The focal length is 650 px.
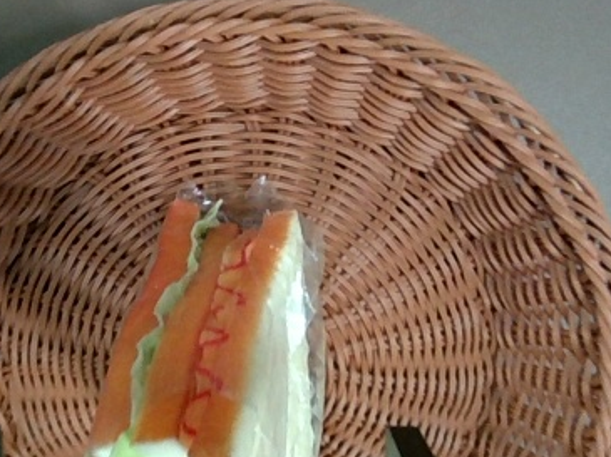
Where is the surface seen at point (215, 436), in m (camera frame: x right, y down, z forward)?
(-0.023, 0.051, 0.159)

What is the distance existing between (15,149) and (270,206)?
0.101m

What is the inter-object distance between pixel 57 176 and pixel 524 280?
0.194 m

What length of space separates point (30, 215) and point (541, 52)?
0.228m

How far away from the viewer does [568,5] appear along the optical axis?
286 millimetres

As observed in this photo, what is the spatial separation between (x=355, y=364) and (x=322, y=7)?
5.76 inches

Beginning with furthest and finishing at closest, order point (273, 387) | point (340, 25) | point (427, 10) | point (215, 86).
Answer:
point (427, 10), point (215, 86), point (340, 25), point (273, 387)

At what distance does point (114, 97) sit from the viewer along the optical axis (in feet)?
0.784

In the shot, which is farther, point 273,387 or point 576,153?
point 576,153

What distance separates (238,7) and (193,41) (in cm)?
1.9

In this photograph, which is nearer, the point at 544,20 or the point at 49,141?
the point at 49,141

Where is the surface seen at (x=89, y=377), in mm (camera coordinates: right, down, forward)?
(-93, 64, 272)

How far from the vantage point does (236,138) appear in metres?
0.267

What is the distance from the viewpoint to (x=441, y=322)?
0.283m

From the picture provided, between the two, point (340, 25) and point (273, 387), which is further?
point (340, 25)

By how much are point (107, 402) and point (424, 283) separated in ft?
0.486

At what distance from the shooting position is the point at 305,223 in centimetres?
26.7

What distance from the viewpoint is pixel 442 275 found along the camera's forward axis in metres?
0.282

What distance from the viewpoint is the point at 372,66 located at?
0.766 feet

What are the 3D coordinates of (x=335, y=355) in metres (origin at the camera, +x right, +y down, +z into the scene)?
(0.012, 0.054, 0.279)

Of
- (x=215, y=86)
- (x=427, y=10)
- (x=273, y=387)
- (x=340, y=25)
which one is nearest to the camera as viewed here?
(x=273, y=387)

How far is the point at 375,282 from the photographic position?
27.6 cm

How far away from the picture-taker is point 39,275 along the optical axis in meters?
0.268
